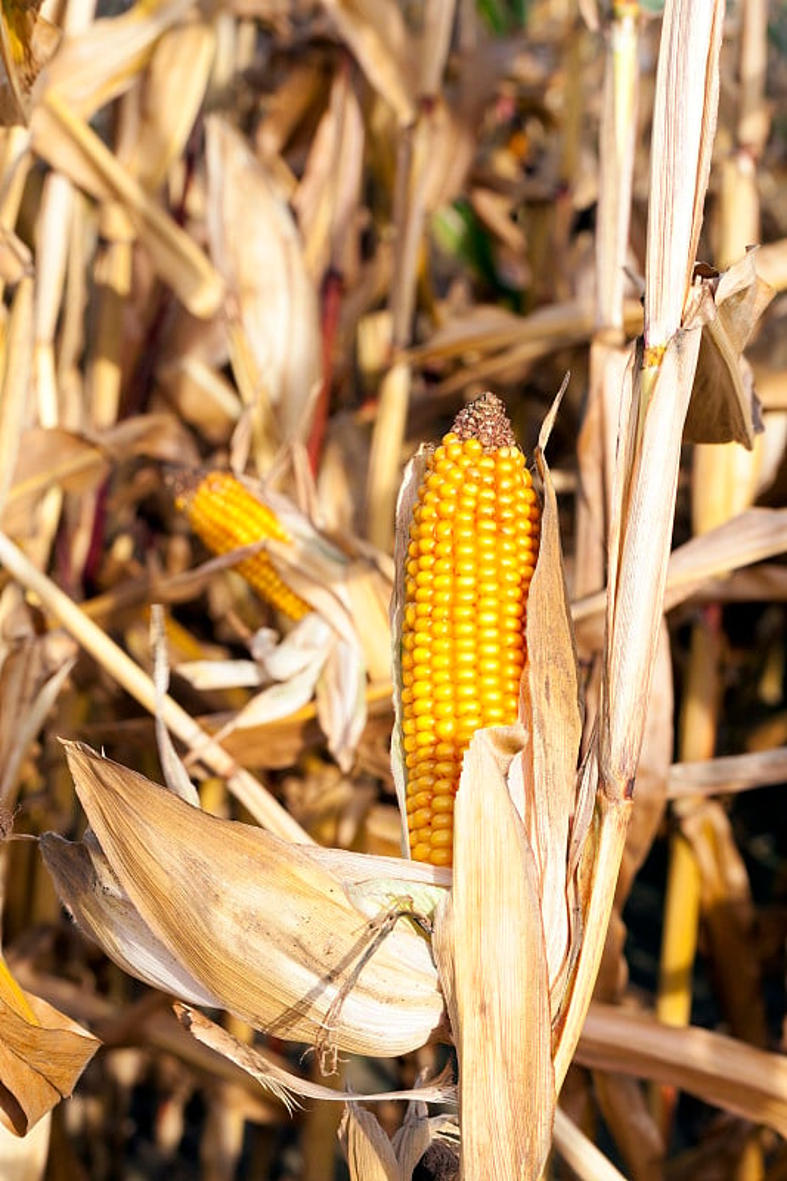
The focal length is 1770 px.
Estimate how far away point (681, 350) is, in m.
0.618
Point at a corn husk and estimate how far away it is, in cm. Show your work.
Location: (251, 918)
Edge pixels: (68, 759), (434, 1031)
Size in pixels = √((434 − 68)² + (1031 − 759)²) = 456 px
Actual size ≈ 16.0 cm
Depth = focal length × actual size ÷ size in pixels = 1770 × 16.0 ÷ 456 = 62.1 cm
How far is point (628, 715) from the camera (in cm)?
61.5
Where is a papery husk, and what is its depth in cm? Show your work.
Location: (550, 737)
Edge pixels: (554, 1016), (558, 396)
Size in pixels = √((558 − 554)² + (1016 − 396)²) = 620 px
Actual size ≈ 22.2 cm
Depth = focal length × actual size ÷ size in pixels = 1770 × 22.2 ÷ 620 = 63.4 cm
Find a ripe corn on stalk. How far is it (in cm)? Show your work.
Location: (464, 611)
Edge pixels: (428, 859), (490, 394)
Size in pixels = √((490 − 428)² + (859 − 394)²) = 469 px
Actual size ≈ 17.4 cm
Depth = focal length × actual size ÷ size in pixels = 1770 × 17.4 ÷ 469 = 65.7 cm
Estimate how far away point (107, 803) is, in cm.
61.6
